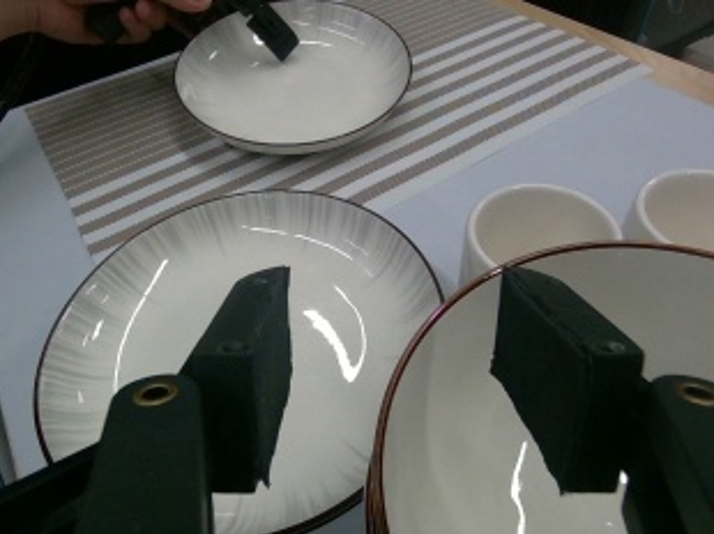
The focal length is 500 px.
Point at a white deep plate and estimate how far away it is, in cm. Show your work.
Position in the image: (295, 107)
Endpoints: (176, 78), (408, 78)
Size in pixels = 408 - 176 = 232 px
True size ~ 18.4 cm
Depth = focal length * true size / size in pixels = 500 * 18.4 / 232 = 39.7 cm
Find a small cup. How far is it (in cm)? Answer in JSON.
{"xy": [705, 210], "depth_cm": 23.4}
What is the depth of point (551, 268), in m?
0.134
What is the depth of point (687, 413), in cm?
6.2
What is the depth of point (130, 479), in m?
0.053
